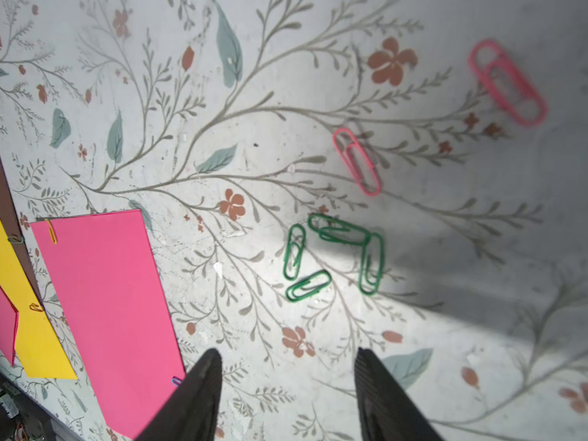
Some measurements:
**Question:** Advance the TCP 10 in along its approach direction: would it remain short of the yellow document @ 41,353?
**Answer:** no

**Question:** how far ahead along the gripper direction is the red-orange paperclip @ 346,154
**Answer:** 1.6 in

**Question:** to point at the red-orange paperclip @ 346,154 how must the gripper move in left right and up down
**Answer:** 0.8 in right, 2.4 in up

**Question:** How big is the sideways gap from the hand to the yellow document @ 41,353, and which way?
**Answer:** 11.7 in left

